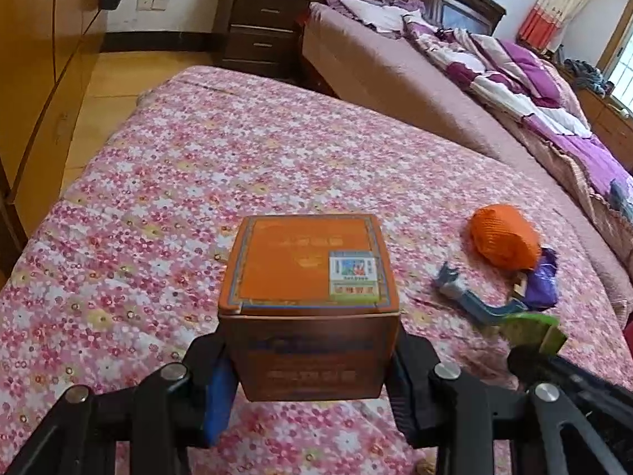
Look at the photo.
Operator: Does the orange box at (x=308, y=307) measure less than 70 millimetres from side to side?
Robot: Yes.
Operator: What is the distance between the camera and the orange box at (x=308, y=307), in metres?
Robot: 0.080 metres.
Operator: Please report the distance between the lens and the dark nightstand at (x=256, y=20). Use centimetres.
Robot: 148.7 centimetres.
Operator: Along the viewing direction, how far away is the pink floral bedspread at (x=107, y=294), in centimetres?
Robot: 15.6 centimetres.
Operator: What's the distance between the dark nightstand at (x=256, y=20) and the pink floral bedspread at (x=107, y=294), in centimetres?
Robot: 169.5 centimetres.
